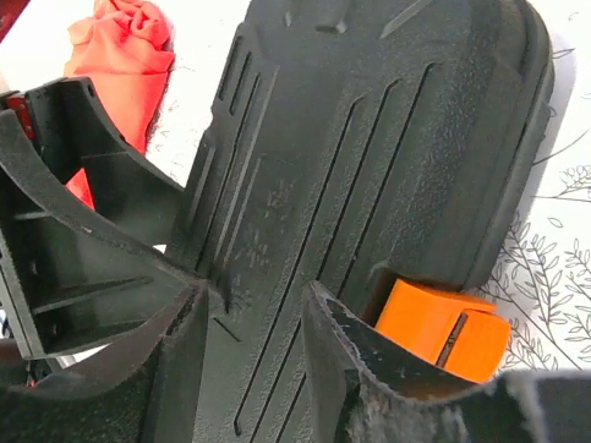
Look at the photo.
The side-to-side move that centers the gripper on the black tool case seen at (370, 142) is 4.0 cm to the right.
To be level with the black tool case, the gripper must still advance 4.8 cm.
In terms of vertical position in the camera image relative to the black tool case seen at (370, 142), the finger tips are further down.
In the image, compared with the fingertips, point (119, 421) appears lower.
